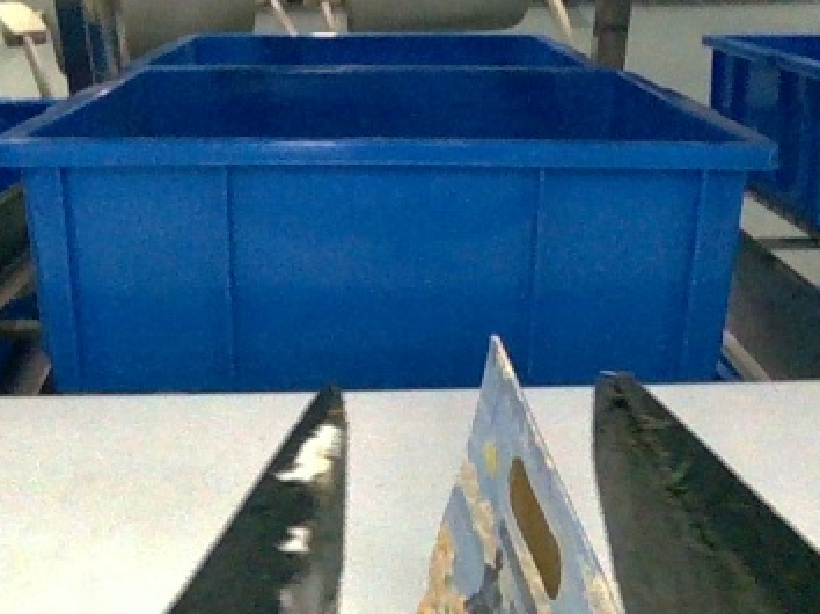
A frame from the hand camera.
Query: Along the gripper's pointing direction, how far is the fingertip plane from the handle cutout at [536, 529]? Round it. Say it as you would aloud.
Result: twelve centimetres
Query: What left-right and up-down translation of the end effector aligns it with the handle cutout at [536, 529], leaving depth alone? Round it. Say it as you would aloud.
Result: right: four centimetres, down: sixteen centimetres
